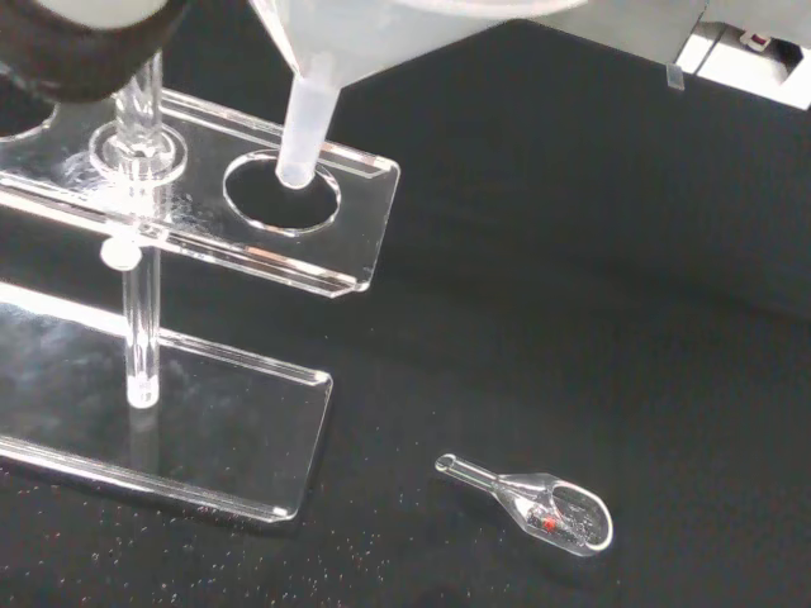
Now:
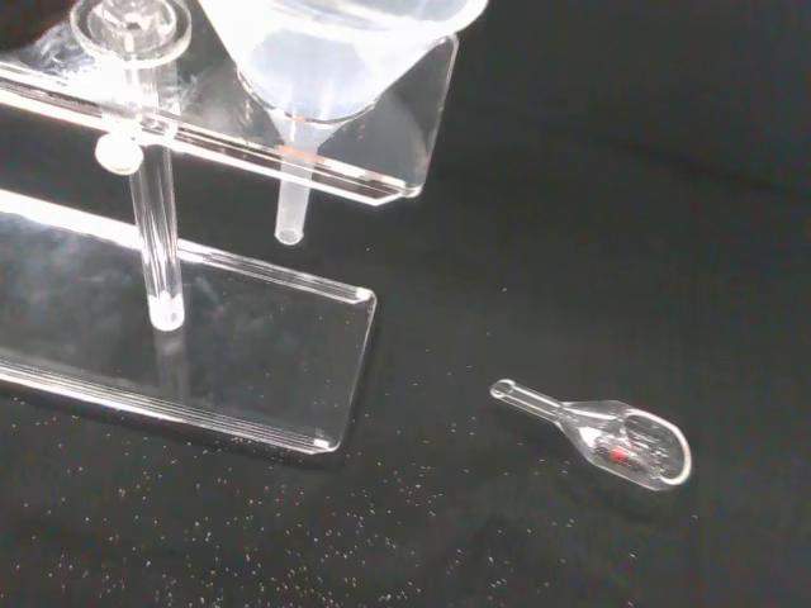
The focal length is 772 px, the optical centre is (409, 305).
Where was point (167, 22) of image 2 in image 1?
[168, 151]
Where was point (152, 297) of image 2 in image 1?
[131, 377]
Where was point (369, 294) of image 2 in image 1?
[326, 377]
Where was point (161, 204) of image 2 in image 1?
[148, 295]
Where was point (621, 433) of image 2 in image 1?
[551, 504]
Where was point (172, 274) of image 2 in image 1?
[152, 357]
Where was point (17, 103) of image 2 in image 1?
[41, 212]
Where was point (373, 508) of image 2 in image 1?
[326, 573]
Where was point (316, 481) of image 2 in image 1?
[274, 547]
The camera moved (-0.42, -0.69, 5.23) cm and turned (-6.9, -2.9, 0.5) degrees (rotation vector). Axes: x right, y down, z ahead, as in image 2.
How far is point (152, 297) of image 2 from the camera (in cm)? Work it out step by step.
Same point in image 1: (131, 377)
Lens distortion: small
With the camera's turn undone = (131, 377) rotated by (6.9, 2.9, -0.5) degrees = (176, 286)
Parallax in x = 176 − 152 = 24 px
Pixels from centre = 176 − 409 = -233 px
Depth = (focal length × move right − pixels from centre × move ahead) ÷ parallax = (772 × (-0.42) − (-233) × 5.23) ÷ 24 = (-324.24 − (-1218.59)) ÷ 24 = 894.35 ÷ 24 = 37.3 cm
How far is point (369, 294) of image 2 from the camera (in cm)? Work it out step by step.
Same point in image 1: (326, 377)
Lens distortion: small
With the camera's turn undone = (326, 377) rotated by (6.9, 2.9, -0.5) degrees = (366, 284)
Parallax in y = 284 − 294 = -10 px
Pixels from centre = 284 − 305 = -21 px
Depth = (focal length × move down − pixels from centre × move ahead) ÷ parallax = (772 × (-0.69) − (-21) × 5.23) ÷ (-10) = (-532.68 − (-109.83)) ÷ (-10) = -422.85 ÷ (-10) = 42.3 cm
